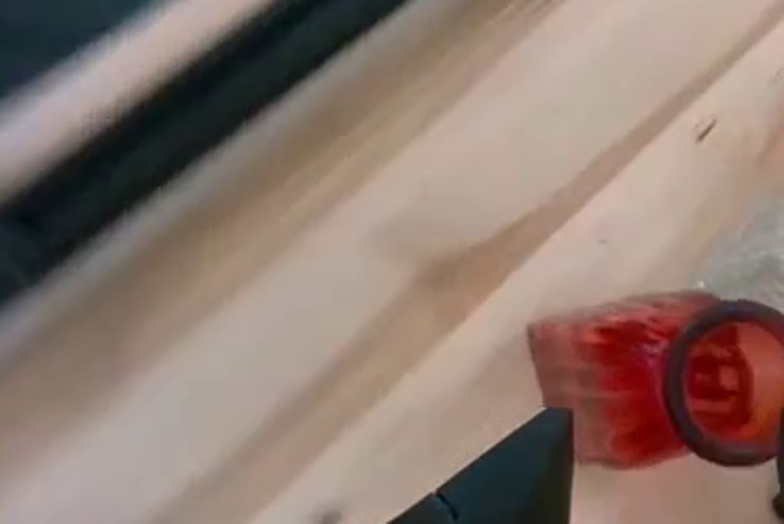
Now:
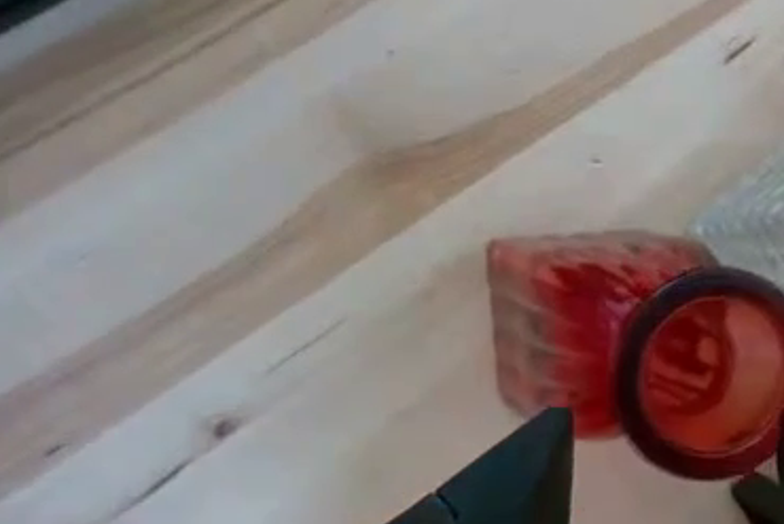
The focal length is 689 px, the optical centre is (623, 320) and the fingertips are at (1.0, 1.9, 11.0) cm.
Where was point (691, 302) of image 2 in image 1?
[710, 332]
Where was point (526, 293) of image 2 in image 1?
[571, 356]
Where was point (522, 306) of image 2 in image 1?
[568, 368]
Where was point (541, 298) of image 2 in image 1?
[585, 356]
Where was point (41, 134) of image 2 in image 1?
[161, 302]
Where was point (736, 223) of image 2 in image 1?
[731, 272]
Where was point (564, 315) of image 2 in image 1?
[608, 364]
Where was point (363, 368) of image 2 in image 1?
[436, 450]
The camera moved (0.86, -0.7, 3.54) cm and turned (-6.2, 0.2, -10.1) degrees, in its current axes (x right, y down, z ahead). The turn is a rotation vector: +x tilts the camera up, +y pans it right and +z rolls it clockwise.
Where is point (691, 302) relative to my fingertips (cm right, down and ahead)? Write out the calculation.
In image 1: (710, 332)
Lens distortion: small
With the camera's turn undone = (710, 332) rotated by (6.2, -0.2, 10.1) degrees = (711, 273)
Shift in y = 273 - 302 = -29 px
Pixels from centre = 273 - 320 = -47 px
Depth = (focal length * move down - pixels from centre * move ahead) / shift = (689 * (-0.7) - (-47) * 3.54) / (-29) = (-482.3 - (-166.38)) / (-29) = -315.92 / (-29) = 10.9 cm
Right of the camera = (x - centre x) * depth / focal length = (691 - 623) * 10.9 / 689 = 1.1 cm
Down from the camera = (y - centre y) * depth / focal length = (302 - 320) * 10.9 / 689 = -0.3 cm
Offset = (right, down, depth) - fingertips = (1.1, -0.3, 10.9) - (1.0, 1.9, 11.0) = (0.1, -2.2, -0.1) cm
Between the fingers? no
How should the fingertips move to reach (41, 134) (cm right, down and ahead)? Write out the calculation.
In image 1: (161, 302)
Lens distortion: small
With the camera's turn undone = (161, 302) rotated by (6.2, -0.2, 10.1) degrees = (168, 144)
Shift in x = 168 - 41 = 127 px
Pixels from centre = 168 - 623 = -455 px
Depth = (focal length * move right - pixels from centre * move ahead) / shift = (689 * 0.86 - (-455) * 3.54) / 127 = (592.54 - (-1610.7)) / 127 = 2203.24 / 127 = 17.3 cm
Right of the camera ≈ -14.8 cm
Down from the camera ≈ -4.7 cm
Offset = (right, down, depth) - fingertips = (-14.8, -4.7, 17.3) - (1.0, 1.9, 11.0) = (-15.8, -6.6, 6.3) cm
Between the fingers? no
